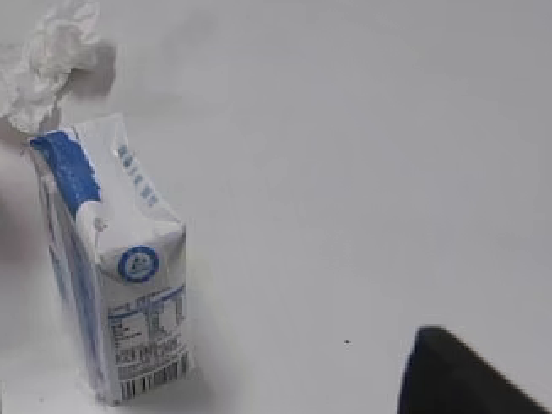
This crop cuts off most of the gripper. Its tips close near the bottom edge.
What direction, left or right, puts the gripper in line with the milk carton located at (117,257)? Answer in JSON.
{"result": "left"}
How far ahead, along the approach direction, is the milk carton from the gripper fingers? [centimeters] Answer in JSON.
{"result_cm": 14.5}
